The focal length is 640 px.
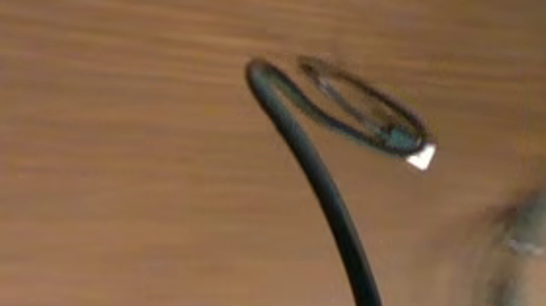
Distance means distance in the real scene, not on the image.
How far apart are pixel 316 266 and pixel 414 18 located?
0.476ft

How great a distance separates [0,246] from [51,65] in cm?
8.6

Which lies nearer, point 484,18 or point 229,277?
point 229,277

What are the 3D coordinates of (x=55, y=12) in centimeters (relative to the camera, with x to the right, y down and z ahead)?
(-10.0, -6.6, 32.3)

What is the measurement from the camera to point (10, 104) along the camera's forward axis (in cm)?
31.7

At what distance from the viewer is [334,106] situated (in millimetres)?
335

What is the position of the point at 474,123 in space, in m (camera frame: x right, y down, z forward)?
(0.114, -0.017, 0.344)

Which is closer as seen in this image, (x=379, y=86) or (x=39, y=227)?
(x=39, y=227)

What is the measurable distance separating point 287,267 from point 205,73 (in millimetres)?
106

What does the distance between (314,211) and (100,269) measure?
0.10 metres

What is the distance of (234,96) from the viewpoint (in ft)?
1.08

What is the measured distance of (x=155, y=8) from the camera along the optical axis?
32.9cm

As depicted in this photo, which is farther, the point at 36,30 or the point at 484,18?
the point at 484,18

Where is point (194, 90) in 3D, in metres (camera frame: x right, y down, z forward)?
(-0.037, -0.031, 0.327)

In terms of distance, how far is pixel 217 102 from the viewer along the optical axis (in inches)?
12.93

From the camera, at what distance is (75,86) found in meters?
0.32

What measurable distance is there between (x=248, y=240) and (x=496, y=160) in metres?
0.14

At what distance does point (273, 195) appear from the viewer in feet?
1.07

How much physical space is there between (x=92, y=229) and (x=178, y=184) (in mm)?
43

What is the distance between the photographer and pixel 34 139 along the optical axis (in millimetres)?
317

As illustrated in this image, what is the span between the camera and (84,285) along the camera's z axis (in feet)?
1.03
